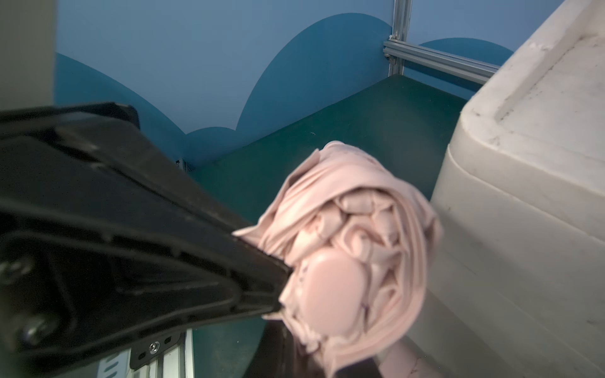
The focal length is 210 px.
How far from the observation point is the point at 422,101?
1.916 ft

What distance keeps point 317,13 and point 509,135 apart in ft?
1.885

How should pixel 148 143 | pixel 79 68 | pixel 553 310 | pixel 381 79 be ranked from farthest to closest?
pixel 381 79
pixel 79 68
pixel 553 310
pixel 148 143

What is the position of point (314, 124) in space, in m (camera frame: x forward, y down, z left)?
(0.604, -0.145, -0.036)

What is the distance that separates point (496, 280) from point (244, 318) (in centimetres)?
18.0

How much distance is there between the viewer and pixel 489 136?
109mm

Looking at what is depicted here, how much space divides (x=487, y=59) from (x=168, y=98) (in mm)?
745

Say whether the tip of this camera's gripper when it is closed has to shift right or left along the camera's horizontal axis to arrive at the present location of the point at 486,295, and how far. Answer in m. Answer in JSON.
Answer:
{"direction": "right", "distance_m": 0.145}

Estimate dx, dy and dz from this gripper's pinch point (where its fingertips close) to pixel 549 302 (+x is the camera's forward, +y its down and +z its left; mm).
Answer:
(35, 20, -151)

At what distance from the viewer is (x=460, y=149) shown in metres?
0.124

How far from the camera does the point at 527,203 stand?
110mm

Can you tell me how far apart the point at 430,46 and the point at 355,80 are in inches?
8.37

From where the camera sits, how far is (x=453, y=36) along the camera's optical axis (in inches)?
20.50

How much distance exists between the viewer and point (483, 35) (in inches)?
18.45

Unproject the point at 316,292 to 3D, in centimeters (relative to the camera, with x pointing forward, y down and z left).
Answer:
(6.2, 3.1, -0.4)

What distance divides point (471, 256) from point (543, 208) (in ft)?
0.217

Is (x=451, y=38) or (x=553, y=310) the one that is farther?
(x=451, y=38)

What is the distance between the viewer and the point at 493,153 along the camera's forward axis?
109 mm

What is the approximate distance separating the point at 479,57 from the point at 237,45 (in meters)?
0.569

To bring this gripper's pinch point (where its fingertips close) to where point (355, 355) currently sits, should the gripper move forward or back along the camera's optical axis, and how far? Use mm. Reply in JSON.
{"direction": "back", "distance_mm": 37}

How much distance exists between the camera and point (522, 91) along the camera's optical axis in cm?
12.6

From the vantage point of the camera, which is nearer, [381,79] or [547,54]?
[547,54]

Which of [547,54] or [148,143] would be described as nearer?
[148,143]

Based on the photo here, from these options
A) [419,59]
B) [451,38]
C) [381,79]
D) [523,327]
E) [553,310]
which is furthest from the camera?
[381,79]

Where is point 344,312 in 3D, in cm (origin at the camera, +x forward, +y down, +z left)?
(6.1, 3.6, -1.2)

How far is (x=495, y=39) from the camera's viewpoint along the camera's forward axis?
45.3 cm

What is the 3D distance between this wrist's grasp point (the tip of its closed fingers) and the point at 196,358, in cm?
29.5
